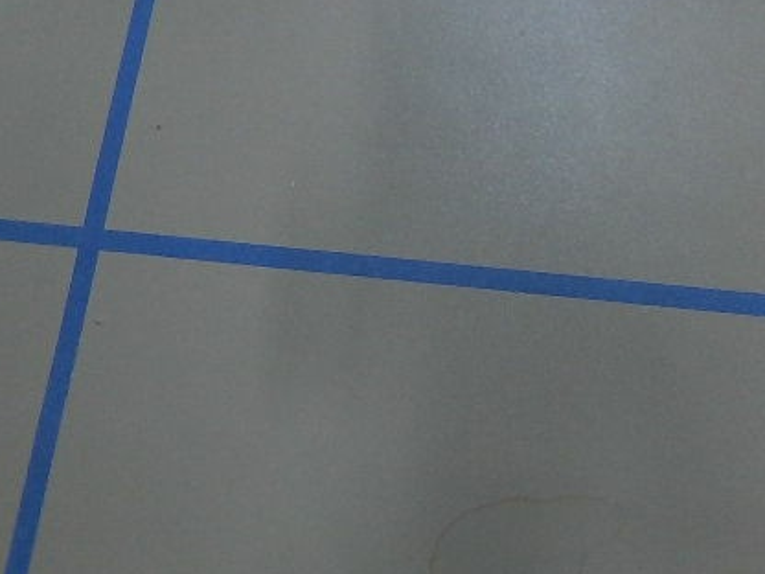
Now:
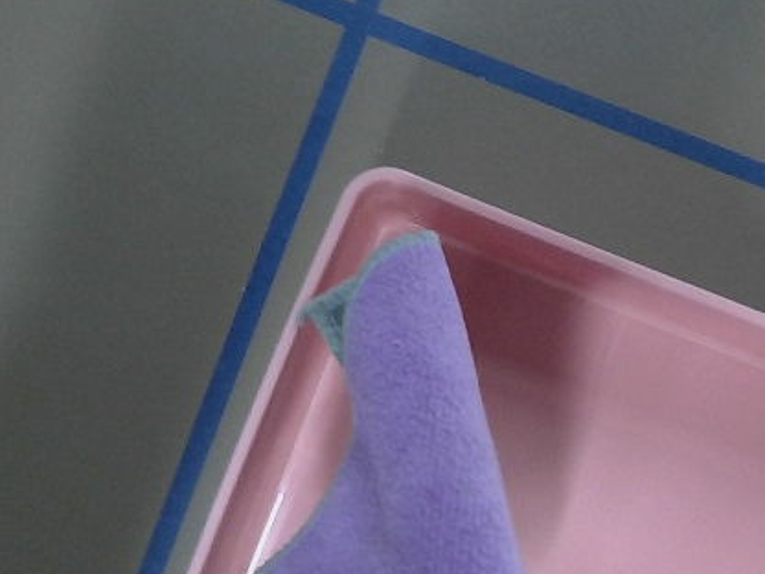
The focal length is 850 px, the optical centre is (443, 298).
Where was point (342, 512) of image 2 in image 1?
out of view
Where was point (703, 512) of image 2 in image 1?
out of view
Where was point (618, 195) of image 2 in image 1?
out of view
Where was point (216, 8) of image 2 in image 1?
out of view
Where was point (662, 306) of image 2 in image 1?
out of view
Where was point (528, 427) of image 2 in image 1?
out of view
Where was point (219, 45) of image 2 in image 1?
out of view
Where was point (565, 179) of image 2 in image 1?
out of view
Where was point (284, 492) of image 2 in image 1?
out of view
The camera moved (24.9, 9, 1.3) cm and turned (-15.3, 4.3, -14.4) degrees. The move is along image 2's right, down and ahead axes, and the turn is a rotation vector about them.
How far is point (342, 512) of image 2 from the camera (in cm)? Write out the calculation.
In image 1: out of view, so can't triangulate
Depth by eye ~ 20.8 cm
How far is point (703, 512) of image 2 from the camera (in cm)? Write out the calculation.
In image 1: out of view, so can't triangulate
Depth by eye ~ 37.5 cm
